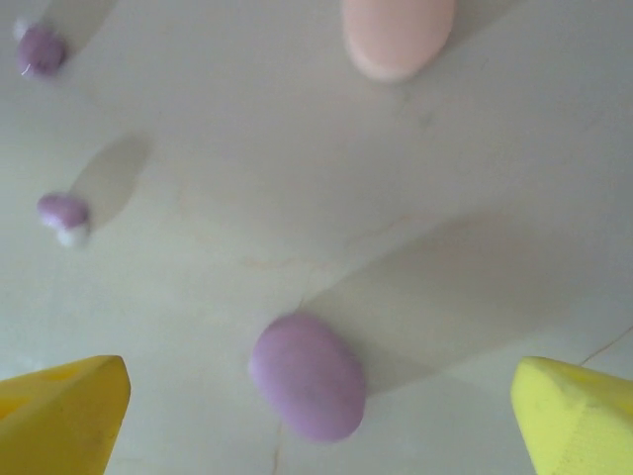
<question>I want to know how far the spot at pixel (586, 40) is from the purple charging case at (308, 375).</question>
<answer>7.0 inches</answer>
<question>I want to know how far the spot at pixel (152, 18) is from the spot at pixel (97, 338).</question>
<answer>6.5 inches</answer>
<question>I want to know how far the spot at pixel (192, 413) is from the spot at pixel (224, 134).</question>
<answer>5.8 inches</answer>
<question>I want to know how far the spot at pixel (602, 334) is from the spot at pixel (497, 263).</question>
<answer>2.2 inches</answer>
